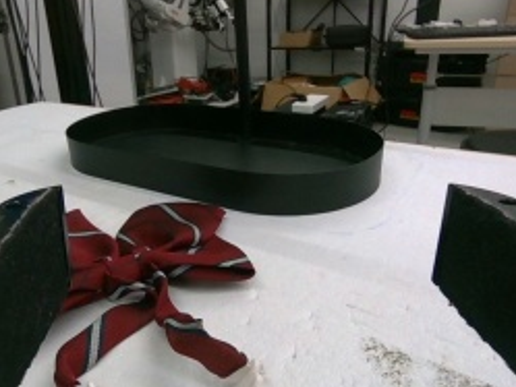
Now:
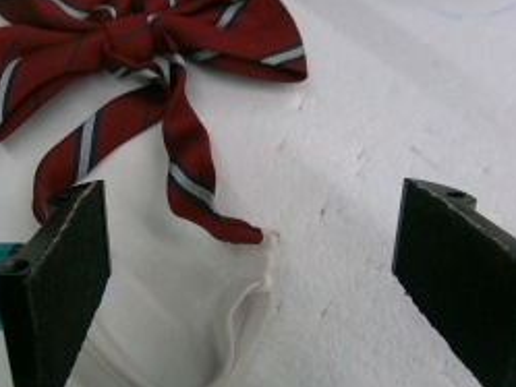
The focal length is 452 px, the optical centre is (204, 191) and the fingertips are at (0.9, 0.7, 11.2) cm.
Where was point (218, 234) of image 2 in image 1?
[212, 366]
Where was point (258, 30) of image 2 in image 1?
[213, 252]
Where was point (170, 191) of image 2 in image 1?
[170, 336]
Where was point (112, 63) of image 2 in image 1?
[111, 283]
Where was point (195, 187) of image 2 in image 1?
[188, 324]
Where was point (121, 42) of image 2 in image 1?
[117, 269]
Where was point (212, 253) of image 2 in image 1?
out of view
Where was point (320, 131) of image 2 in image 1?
[276, 307]
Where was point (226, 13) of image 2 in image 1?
[190, 250]
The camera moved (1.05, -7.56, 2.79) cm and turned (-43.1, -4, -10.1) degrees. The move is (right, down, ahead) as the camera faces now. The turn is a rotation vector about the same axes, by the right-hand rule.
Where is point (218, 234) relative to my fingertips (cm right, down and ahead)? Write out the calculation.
Match in image 1: (212, 366)
Lens distortion: small
Without the rotation = (212, 366) rotated by (43.1, 4, 10.1) degrees = (246, 12)
Parallax in y = 12 - 234 = -222 px
Pixels from centre = 12 - 191 = -179 px
Depth = (focal length * move down - pixels from centre * move ahead) / parallax = (452 * (-7.56) - (-179) * 2.79) / (-222) = (-3417.12 - (-499.41)) / (-222) = -2917.71 / (-222) = 13.1 cm
Right of the camera = (x - centre x) * depth / focal length = (218 - 204) * 13.1 / 452 = 0.4 cm
Down from the camera = (y - centre y) * depth / focal length = (234 - 191) * 13.1 / 452 = 1.2 cm
Offset = (right, down, depth) - fingertips = (0.4, 1.2, 13.1) - (0.9, 0.7, 11.2) = (-0.5, 0.5, 1.9) cm
If I closed now, would that point be between the fingertips? no
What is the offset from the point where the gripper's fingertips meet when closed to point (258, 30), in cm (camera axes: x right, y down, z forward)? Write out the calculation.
Match in image 1: (213, 252)
Lens distortion: small
Without the rotation = (213, 252) rotated by (43.1, 4, 10.1) degrees = (274, -124)
Parallax in y = -124 - 30 = -154 px
Pixels from centre = -124 - 191 = -315 px
Depth = (focal length * move down - pixels from centre * move ahead) / parallax = (452 * (-7.56) - (-315) * 2.79) / (-154) = (-3417.12 - (-878.85)) / (-154) = -2538.27 / (-154) = 16.5 cm
Right of the camera = (x - centre x) * depth / focal length = (258 - 204) * 16.5 / 452 = 2.0 cm
Down from the camera = (y - centre y) * depth / focal length = (30 - 191) * 16.5 / 452 = -5.9 cm
Offset = (right, down, depth) - fingertips = (2.0, -5.9, 16.5) - (0.9, 0.7, 11.2) = (1.1, -6.6, 5.3) cm
If I closed now, would that point be between the fingertips? no
